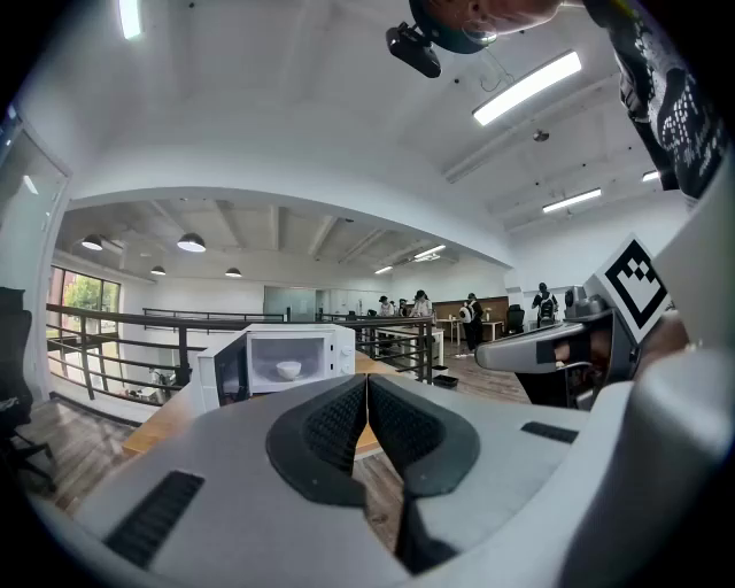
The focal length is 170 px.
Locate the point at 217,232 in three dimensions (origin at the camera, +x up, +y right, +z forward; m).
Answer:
(1.601, -3.987, 3.681)

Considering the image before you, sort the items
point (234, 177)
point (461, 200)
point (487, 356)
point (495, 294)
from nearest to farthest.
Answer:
point (487, 356) → point (234, 177) → point (461, 200) → point (495, 294)

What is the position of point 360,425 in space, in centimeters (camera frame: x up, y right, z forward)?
(-8.2, -0.4, 9.1)

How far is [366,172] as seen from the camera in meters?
1.849

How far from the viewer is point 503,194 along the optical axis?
268.8cm

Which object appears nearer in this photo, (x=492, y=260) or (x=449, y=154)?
(x=449, y=154)

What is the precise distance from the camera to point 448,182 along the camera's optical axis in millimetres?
2599

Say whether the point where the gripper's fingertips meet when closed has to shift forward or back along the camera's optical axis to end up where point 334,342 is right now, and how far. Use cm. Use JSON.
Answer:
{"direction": "forward", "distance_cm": 55.9}

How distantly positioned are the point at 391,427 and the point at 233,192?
6.313 ft

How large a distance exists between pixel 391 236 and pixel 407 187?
2.351 m

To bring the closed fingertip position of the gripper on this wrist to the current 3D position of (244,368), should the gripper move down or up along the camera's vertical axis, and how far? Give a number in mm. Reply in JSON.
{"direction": "down", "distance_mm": 201}

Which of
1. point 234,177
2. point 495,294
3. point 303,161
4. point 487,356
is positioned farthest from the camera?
point 495,294

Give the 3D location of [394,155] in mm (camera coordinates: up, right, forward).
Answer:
(1963, 402, 2099)

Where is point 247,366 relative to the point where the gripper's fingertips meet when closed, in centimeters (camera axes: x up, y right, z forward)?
(-20.7, -42.1, 39.7)

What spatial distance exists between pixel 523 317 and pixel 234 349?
5039 millimetres

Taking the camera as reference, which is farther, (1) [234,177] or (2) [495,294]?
(2) [495,294]

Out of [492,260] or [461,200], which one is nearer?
[461,200]

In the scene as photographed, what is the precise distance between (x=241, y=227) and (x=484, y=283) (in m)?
6.767

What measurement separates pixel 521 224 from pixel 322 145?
4661mm

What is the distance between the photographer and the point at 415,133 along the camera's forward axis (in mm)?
1903

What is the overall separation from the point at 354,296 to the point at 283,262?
2495 millimetres

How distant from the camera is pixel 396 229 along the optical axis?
2.087m

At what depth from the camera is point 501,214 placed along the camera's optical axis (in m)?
3.187

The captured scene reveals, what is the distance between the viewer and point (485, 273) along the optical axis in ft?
14.081

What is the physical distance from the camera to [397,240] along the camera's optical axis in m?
4.648

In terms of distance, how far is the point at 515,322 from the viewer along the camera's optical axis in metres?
3.418

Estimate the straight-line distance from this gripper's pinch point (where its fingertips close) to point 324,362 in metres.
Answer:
0.620
